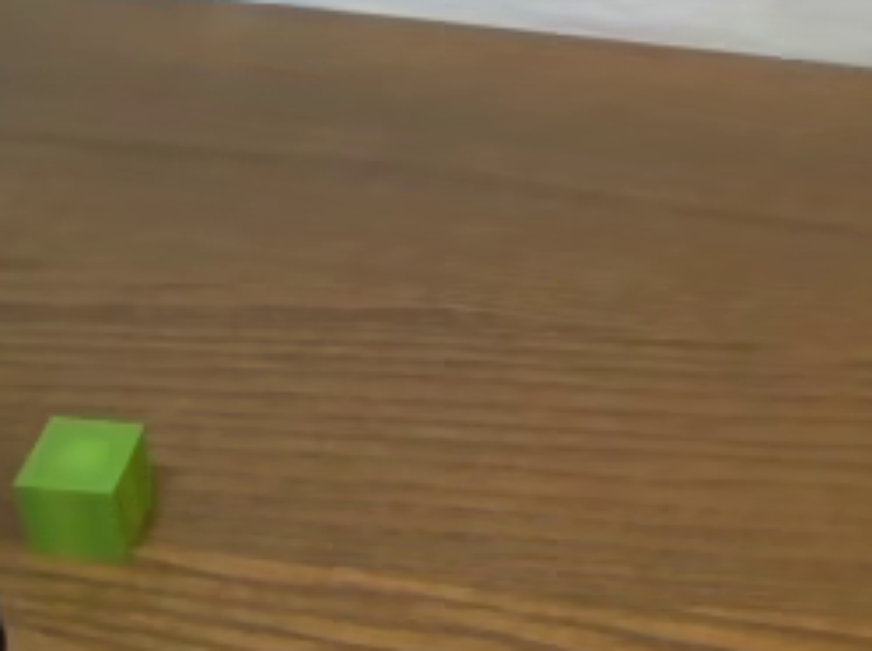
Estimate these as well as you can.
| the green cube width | 0.035 metres |
